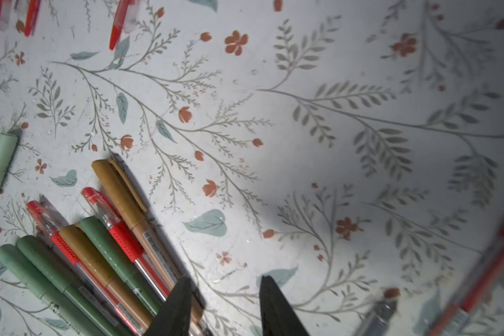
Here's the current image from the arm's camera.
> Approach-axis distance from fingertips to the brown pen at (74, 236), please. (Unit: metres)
approximately 0.060 m
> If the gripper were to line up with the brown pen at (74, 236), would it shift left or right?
left
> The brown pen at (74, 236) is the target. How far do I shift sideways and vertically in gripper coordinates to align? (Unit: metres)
0.126 m to the left, 0.026 m down
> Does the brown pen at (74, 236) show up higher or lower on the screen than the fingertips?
higher
